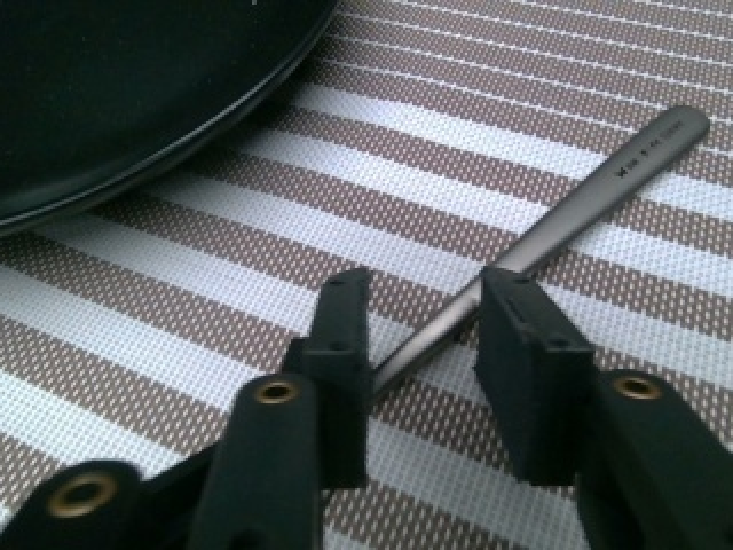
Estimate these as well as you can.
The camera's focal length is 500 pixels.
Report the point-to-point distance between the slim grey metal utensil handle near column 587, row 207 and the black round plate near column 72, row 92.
15.4 cm
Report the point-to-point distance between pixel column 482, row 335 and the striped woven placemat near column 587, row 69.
10.9 cm
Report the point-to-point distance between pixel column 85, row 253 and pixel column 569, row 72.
15.0 cm
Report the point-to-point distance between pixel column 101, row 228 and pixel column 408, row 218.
8.4 cm
